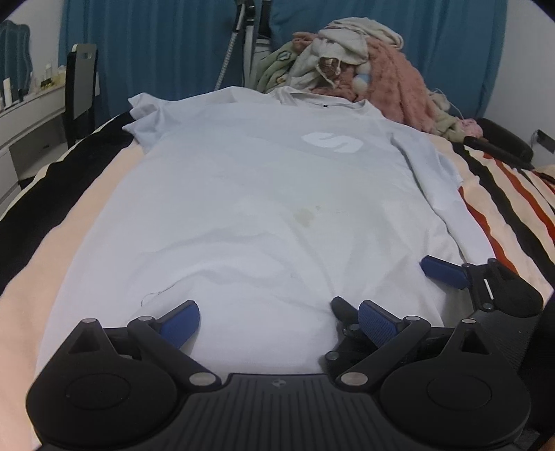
From this vantage point, how far off is the point @ (242, 194)?
Answer: approximately 10.8 inches
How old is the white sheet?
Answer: I can't tell its age from the photo.
Range to point (210, 173)?
Answer: approximately 11.6 inches
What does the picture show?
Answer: A pale sheet is spread over a bed with striped bedding, with a heap of crumpled fabric at the far end, blue curtains behind, and black gripper parts in the foreground.
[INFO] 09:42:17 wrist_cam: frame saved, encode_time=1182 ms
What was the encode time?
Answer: The encode time was 1182 ms.
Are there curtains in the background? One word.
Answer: Yes
